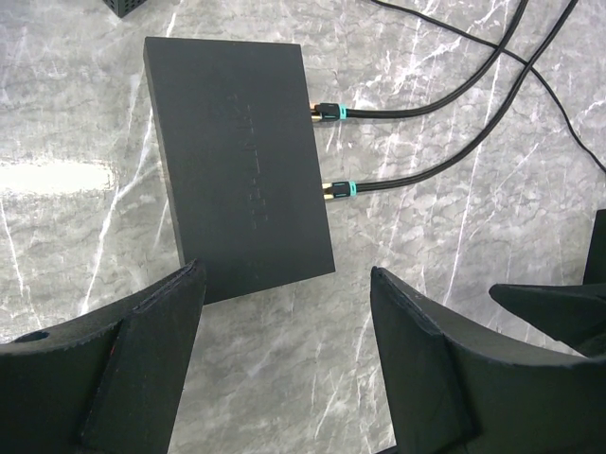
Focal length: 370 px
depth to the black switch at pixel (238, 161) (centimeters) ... 23
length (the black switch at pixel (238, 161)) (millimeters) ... 156
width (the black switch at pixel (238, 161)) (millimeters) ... 99
